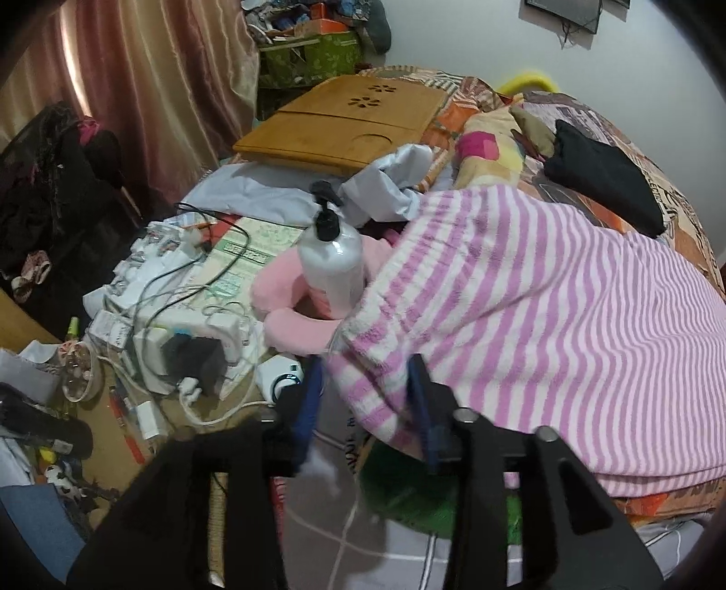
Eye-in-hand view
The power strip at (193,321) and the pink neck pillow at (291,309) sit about 130 millimetres from each other.
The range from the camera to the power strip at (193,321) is 298 millimetres.
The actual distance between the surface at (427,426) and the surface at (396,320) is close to 52 millimetres.
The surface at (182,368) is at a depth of 256 millimetres.
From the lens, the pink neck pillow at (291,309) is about 347 millimetres away.
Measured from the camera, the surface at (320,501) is 183 millimetres away.
